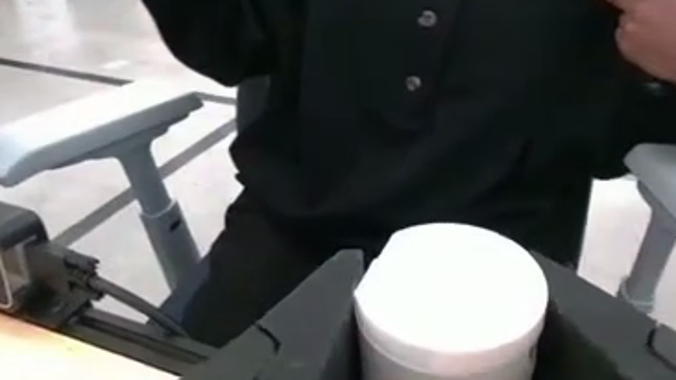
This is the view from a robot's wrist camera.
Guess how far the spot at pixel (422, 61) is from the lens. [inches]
20.3 inches.
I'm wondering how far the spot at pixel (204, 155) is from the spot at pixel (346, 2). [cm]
179.1 centimetres.
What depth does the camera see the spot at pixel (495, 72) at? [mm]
502 millimetres.
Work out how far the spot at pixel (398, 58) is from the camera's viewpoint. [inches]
20.6 inches.
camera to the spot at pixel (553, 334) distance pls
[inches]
3.1 inches.
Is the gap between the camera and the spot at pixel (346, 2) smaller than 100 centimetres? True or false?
True.
